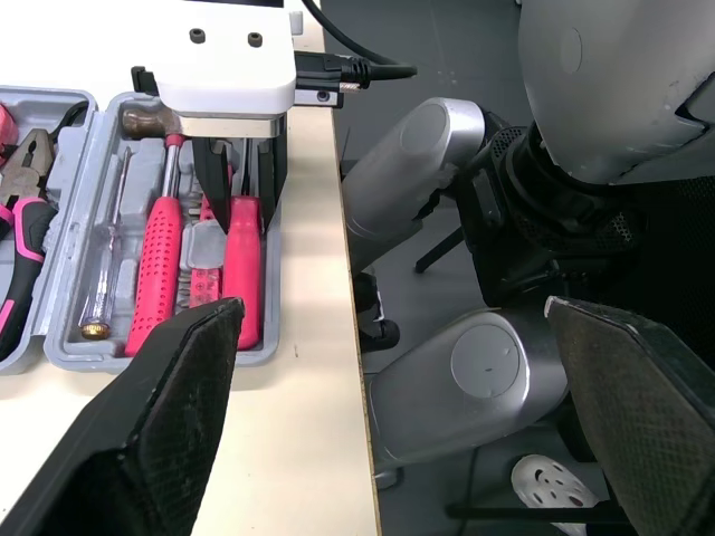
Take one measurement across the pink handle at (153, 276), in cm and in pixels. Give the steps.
Actual size ≈ 2.0 cm
Edges: (139, 274), (176, 281)
Apparent size = √((176 − 139)² + (281 − 274)²) = 38 px
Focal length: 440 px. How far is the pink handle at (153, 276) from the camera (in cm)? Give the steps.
Depth = focal length × actual size ÷ apparent size = 440 × 2.0 ÷ 38 = 23.2 cm
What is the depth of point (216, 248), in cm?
25.3
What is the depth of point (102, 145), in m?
0.278
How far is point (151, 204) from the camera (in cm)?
26.9
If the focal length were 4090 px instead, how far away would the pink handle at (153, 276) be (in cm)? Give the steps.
Depth = focal length × actual size ÷ apparent size = 4090 × 2.0 ÷ 38 = 215.3 cm
